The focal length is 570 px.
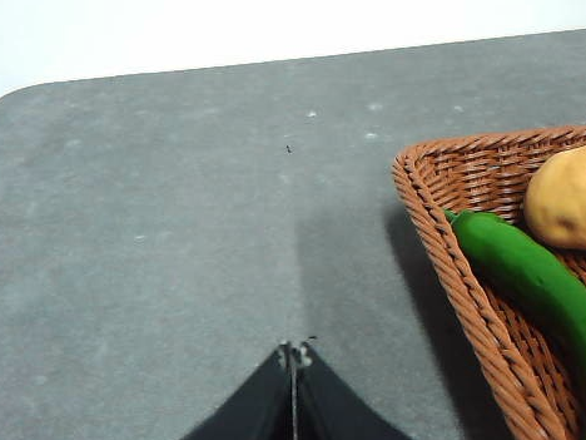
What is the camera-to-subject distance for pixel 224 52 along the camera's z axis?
725 mm

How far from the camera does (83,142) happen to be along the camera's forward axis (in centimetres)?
55.7

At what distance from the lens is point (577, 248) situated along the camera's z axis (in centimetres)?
31.2

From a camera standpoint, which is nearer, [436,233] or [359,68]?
[436,233]

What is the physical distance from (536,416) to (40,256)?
1.081ft

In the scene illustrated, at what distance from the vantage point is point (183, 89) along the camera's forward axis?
2.204ft

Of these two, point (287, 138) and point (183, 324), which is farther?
point (287, 138)

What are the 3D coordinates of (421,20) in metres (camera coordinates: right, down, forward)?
(0.161, -0.250, 0.730)

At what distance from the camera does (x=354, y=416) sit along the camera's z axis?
93mm

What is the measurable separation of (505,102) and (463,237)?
0.993ft

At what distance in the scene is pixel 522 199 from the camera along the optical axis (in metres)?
0.356

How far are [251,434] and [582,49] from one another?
0.725 m

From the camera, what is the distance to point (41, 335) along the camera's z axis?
321 millimetres

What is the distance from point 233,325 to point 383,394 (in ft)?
0.308

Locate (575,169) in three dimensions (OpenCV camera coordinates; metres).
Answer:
(0.149, -0.026, 0.302)

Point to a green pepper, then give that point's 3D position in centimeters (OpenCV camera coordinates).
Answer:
[547, 309], at (11.6, 4.1, 25.9)

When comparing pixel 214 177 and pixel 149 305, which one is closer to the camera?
pixel 149 305

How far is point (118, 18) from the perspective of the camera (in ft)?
2.275
